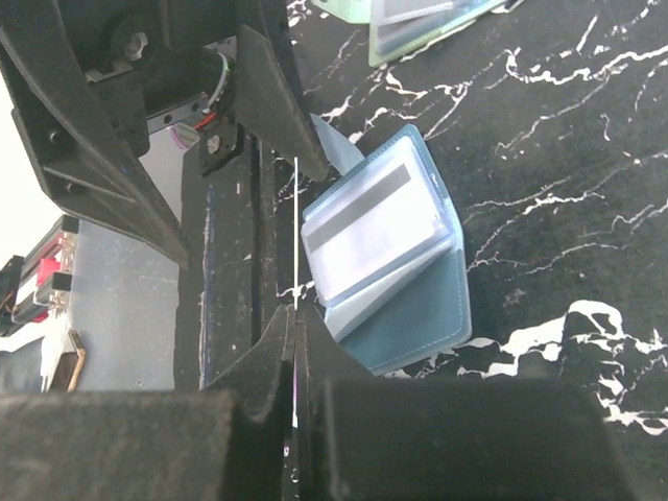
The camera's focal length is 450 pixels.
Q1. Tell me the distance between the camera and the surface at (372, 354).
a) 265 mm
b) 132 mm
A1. a

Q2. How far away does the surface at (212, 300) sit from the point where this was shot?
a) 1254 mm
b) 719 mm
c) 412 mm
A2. c

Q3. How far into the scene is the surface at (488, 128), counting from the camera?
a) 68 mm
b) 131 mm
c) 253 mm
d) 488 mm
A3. c

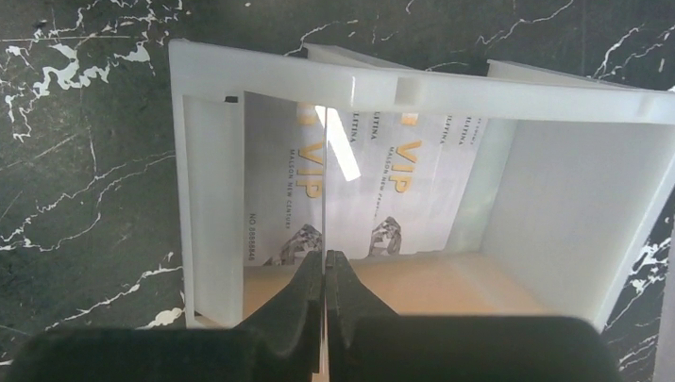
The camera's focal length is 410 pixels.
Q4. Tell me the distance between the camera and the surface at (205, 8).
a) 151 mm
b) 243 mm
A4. a

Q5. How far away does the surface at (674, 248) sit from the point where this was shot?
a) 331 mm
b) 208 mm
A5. a

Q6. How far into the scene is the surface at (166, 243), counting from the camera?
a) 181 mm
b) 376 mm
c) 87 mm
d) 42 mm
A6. a

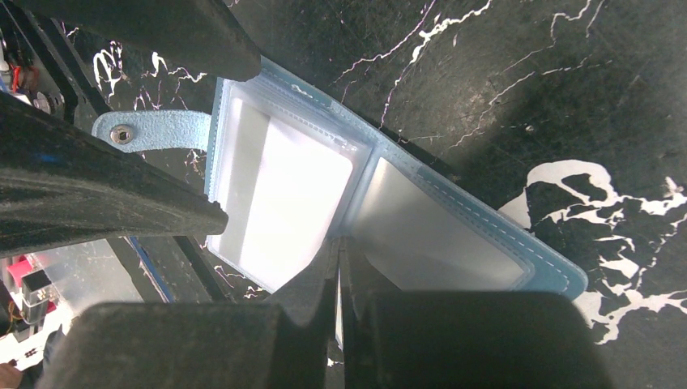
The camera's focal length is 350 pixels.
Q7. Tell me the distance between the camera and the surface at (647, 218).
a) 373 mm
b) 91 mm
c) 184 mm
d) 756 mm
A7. b

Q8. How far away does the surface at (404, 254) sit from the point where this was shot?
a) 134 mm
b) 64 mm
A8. a

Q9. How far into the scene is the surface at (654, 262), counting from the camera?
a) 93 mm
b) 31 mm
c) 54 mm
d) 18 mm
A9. a

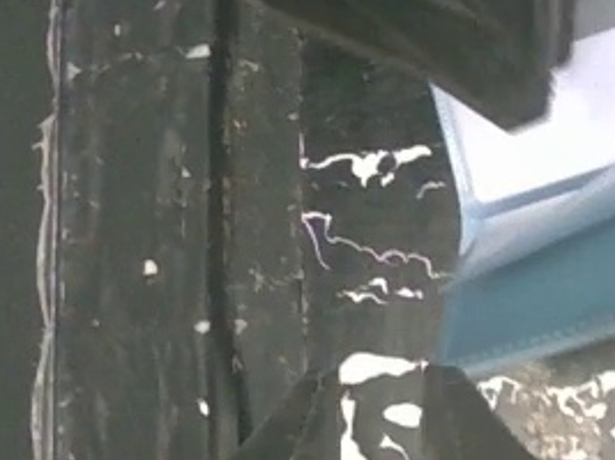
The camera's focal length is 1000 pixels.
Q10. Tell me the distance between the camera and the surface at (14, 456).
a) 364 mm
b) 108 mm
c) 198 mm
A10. a

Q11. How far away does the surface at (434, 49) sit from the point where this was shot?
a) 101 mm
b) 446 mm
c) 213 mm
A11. c

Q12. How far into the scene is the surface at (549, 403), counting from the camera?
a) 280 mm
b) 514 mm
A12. a

